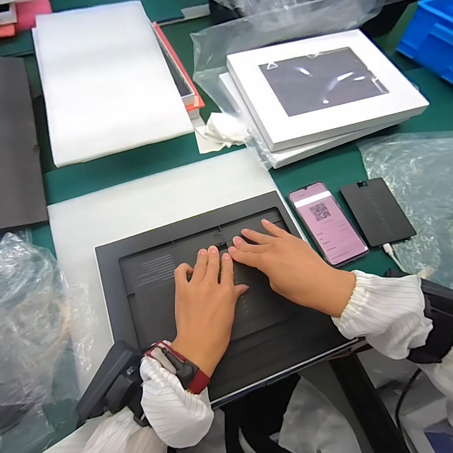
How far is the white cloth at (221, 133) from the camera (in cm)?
47.1
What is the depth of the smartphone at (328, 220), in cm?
41.3
